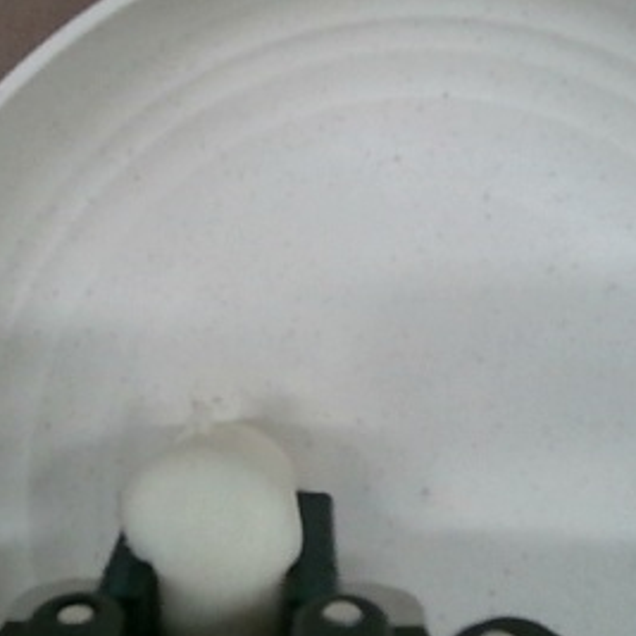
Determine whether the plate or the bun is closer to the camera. The bun.
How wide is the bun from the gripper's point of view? Around 23 millimetres.
